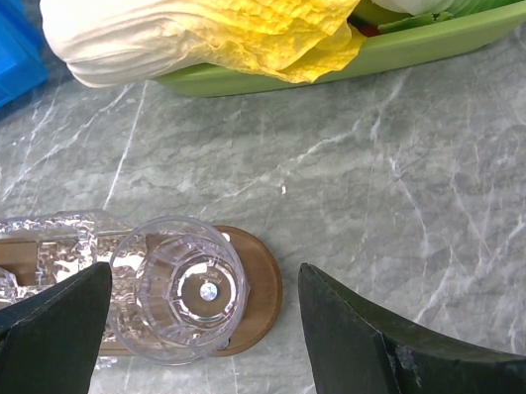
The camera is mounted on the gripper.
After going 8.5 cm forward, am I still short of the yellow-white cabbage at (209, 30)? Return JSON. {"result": true}
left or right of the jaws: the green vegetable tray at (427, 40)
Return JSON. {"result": "right"}
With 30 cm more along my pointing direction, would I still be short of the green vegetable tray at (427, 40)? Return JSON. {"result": false}
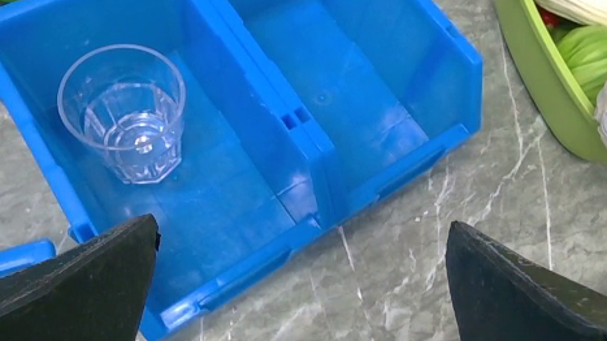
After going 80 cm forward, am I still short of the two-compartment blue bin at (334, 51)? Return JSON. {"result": false}
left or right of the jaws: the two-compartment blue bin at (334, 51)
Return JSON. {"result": "right"}
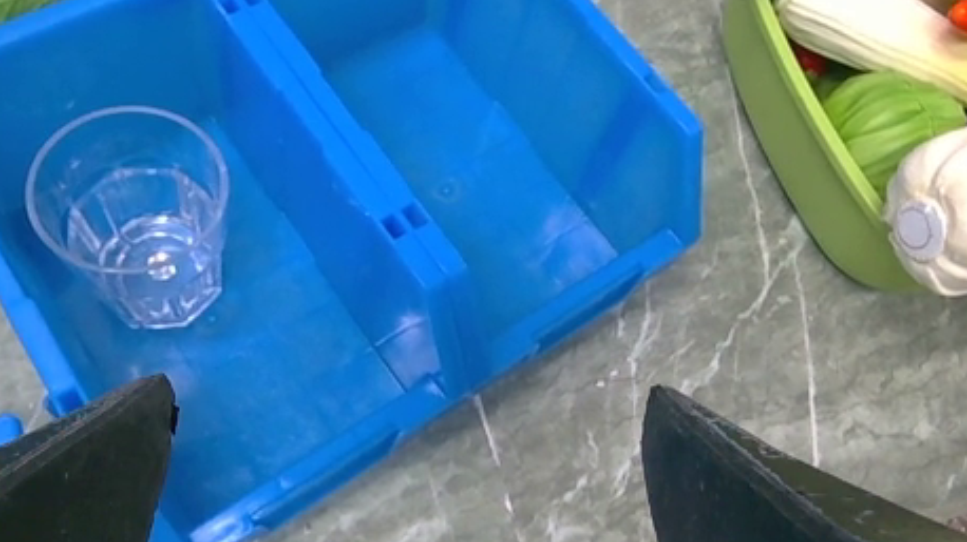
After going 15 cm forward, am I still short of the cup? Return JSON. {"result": true}
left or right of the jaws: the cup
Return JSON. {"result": "left"}
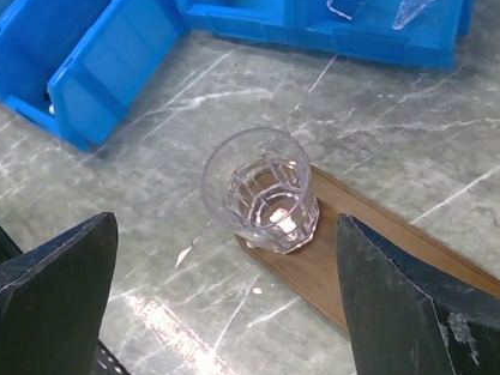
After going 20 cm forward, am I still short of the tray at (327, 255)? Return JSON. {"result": false}
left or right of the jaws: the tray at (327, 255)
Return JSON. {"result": "right"}
